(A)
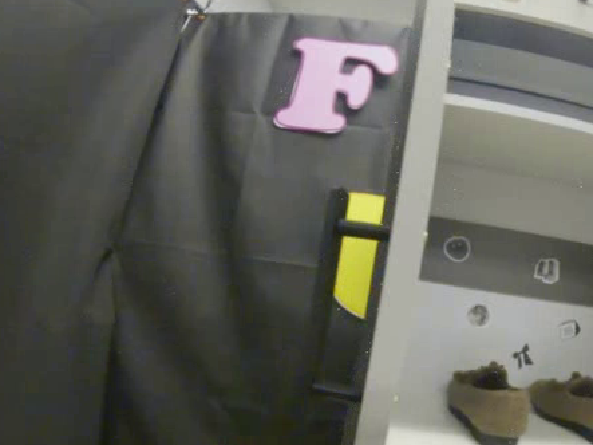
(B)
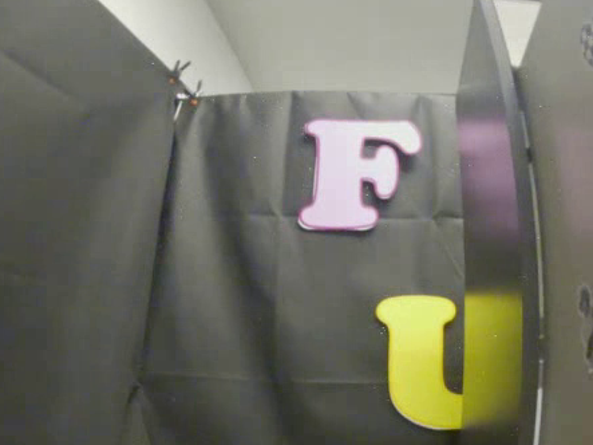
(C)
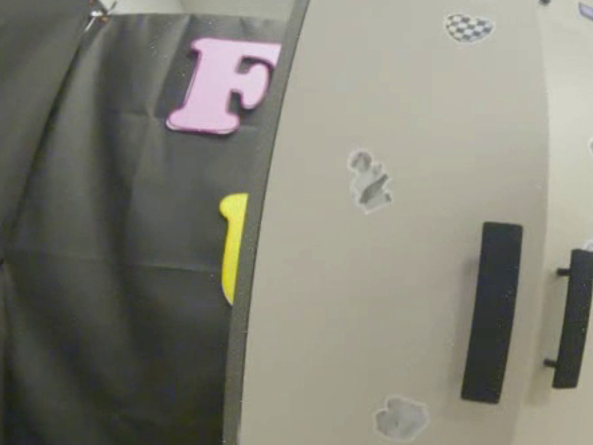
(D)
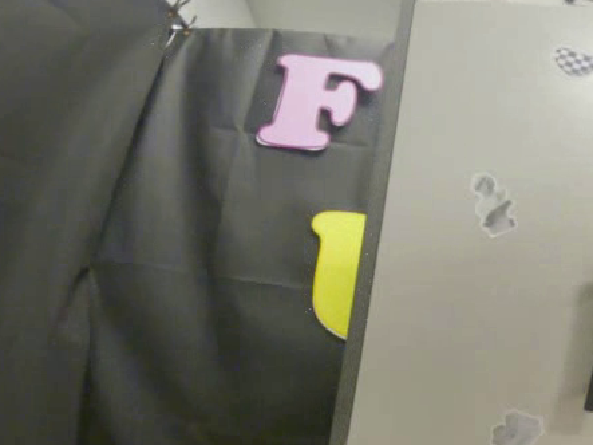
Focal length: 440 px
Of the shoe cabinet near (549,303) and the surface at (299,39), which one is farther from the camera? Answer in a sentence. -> The surface at (299,39), it's more distant.
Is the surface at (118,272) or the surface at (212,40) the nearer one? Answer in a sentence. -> The surface at (118,272) is closer to the camera.
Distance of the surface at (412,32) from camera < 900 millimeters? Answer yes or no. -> Yes.
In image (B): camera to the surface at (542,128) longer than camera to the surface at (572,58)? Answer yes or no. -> Yes.
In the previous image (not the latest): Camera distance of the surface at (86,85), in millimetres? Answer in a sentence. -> The depth is 987 millimeters.
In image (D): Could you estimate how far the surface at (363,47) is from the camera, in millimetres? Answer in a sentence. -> The depth is 1124 millimeters.
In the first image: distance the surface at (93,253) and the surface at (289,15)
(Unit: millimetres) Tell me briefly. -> Around 906 millimeters, point to point.
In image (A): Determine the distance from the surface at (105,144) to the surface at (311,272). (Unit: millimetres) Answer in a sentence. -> That's roughly 593 millimeters.
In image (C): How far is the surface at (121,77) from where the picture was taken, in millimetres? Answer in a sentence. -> I'd estimate 1021 millimeters.
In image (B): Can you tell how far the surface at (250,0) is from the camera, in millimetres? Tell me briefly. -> About 1883 millimeters from the camera.
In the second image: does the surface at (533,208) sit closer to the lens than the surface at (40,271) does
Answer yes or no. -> Yes.
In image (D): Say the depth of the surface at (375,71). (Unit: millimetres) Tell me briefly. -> Depth: 1070 millimeters.
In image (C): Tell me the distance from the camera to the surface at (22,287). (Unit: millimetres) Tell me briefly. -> 827 millimeters.
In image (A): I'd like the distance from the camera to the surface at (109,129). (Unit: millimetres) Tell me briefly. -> Looks like 925 millimeters.
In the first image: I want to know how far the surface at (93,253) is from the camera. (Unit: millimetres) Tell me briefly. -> Roughly 900 millimeters from the viewpoint.
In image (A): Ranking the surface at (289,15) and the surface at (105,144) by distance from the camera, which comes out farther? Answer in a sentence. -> The surface at (289,15) is more distant.
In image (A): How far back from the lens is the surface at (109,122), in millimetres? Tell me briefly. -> About 922 millimeters.
